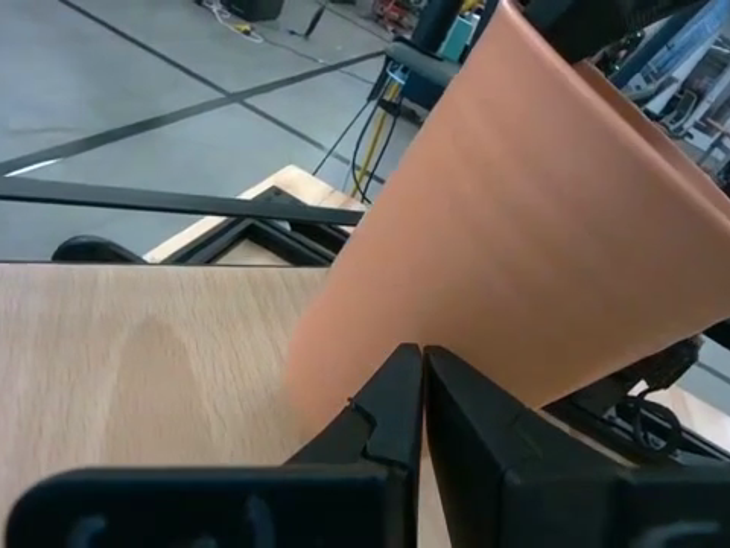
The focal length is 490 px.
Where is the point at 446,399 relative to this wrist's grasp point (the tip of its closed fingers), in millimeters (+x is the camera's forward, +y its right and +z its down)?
(-29, 0, 0)

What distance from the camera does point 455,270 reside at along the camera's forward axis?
0.102 metres

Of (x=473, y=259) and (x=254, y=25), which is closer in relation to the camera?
(x=473, y=259)

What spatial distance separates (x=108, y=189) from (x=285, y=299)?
8.0 centimetres

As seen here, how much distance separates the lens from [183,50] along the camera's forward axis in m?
2.801

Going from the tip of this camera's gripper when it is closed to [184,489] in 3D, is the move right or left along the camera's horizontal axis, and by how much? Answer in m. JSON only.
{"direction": "left", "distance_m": 0.026}

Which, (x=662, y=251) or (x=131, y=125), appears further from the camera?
(x=131, y=125)

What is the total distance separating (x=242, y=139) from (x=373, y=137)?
153.8 centimetres

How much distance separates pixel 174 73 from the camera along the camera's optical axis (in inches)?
102.32

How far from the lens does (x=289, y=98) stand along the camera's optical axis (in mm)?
2882

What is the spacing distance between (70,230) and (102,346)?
5.229 ft

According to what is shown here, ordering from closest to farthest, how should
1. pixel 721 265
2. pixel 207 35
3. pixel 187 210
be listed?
1. pixel 721 265
2. pixel 187 210
3. pixel 207 35

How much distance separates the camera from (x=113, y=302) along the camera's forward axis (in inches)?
6.89

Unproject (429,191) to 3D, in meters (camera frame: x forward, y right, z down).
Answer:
(0.104, 0.014, -0.017)

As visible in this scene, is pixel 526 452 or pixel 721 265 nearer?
pixel 526 452

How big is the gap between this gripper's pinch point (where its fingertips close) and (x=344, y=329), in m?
0.029

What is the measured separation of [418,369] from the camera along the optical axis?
9.0 cm

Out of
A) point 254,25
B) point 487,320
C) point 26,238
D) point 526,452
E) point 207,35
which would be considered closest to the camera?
point 526,452

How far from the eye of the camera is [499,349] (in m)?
0.105

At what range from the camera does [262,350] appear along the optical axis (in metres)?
0.188

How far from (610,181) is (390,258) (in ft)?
0.166

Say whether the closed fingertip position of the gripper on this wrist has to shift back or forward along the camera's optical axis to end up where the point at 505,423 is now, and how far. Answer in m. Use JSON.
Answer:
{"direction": "back", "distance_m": 0.041}

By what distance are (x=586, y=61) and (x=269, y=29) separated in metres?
4.090

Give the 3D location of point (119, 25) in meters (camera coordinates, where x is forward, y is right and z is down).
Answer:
(2.720, -1.341, -1.360)

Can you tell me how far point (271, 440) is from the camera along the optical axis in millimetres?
161

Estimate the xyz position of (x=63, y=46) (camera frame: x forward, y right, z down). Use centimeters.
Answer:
(235.3, -142.4, -107.4)

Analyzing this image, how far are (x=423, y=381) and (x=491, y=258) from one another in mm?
28
